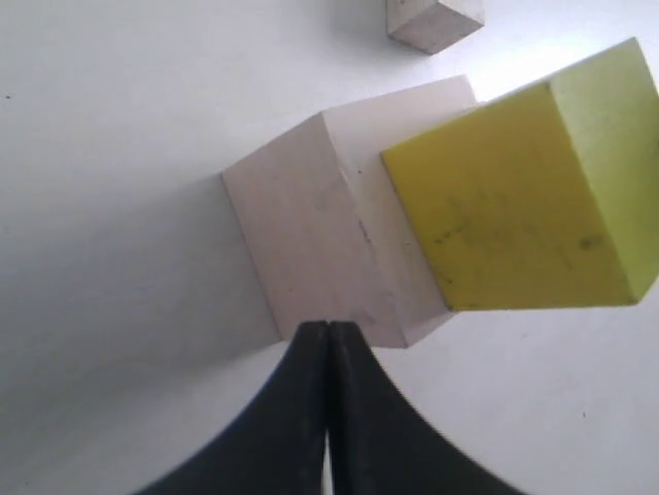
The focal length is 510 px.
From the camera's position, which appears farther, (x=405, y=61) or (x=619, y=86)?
(x=405, y=61)

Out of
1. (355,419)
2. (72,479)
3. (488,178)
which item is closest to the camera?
(355,419)

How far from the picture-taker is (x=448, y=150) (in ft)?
0.443

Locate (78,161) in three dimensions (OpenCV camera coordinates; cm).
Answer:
(-8.9, -2.3, 18.3)

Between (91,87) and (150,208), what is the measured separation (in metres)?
0.049

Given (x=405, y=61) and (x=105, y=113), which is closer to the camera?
(x=105, y=113)

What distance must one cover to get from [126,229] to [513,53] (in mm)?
291

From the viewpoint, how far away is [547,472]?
30.8 cm

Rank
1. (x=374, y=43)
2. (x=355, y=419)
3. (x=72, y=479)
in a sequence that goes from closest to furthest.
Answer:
(x=355, y=419) → (x=72, y=479) → (x=374, y=43)

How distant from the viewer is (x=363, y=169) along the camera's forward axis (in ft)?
0.519

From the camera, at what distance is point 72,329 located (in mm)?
174

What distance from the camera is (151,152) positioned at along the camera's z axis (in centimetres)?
19.9

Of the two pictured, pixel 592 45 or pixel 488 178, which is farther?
pixel 592 45

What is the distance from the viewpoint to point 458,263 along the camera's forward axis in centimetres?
14.7

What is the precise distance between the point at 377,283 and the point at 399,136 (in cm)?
5.0

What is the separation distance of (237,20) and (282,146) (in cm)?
9.1

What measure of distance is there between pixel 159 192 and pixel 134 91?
40 mm

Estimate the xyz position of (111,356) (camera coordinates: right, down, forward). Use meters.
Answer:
(-0.076, 0.046, 0.180)

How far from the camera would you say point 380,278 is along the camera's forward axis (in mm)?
157

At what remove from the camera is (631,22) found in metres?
0.480

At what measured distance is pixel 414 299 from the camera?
160mm

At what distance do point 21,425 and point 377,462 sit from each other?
0.146 metres

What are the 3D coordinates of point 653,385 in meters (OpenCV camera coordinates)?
(0.253, 0.125, 0.398)
